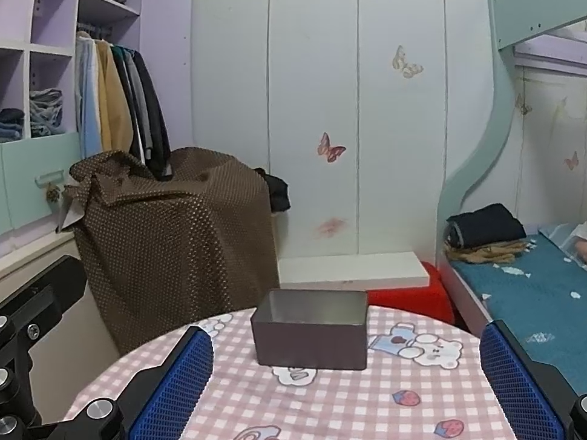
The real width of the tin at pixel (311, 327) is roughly 14.2 centimetres.
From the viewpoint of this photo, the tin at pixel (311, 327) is 43.9 centimetres away.
